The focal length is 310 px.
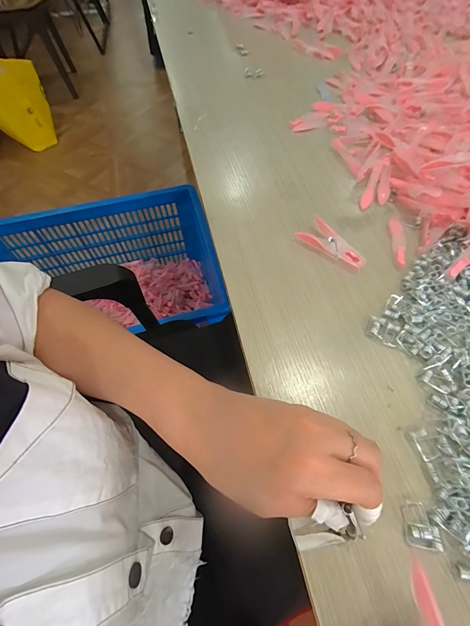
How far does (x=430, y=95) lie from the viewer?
46.6 cm

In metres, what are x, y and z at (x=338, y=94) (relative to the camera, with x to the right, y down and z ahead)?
(0.173, -0.364, 0.512)

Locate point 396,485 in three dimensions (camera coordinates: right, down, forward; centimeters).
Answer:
(12.1, 12.9, 23.1)

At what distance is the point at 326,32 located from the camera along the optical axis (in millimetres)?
647

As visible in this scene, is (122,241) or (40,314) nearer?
(40,314)

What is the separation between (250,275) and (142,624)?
324 millimetres

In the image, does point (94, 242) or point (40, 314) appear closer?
point (40, 314)

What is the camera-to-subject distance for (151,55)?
201.1 centimetres

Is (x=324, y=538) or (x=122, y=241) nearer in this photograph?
(x=324, y=538)

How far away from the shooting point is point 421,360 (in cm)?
27.8

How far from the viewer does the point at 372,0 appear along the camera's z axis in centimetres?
68.3

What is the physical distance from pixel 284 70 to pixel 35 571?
29.71 inches

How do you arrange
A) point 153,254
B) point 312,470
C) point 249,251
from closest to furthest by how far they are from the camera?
point 312,470
point 249,251
point 153,254

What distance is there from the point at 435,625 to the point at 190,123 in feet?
1.952

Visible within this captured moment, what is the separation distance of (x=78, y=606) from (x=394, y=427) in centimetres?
24.8

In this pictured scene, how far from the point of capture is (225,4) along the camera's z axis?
0.735 metres

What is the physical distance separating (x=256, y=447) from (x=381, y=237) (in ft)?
0.958

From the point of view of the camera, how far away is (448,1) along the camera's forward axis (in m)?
0.715

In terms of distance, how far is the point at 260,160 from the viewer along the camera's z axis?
0.437m

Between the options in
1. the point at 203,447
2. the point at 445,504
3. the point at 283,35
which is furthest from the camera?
the point at 283,35

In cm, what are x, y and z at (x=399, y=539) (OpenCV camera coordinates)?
(11.4, 15.8, 21.4)

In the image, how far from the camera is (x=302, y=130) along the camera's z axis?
47.2cm

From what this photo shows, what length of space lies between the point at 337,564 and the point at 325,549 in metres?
0.011
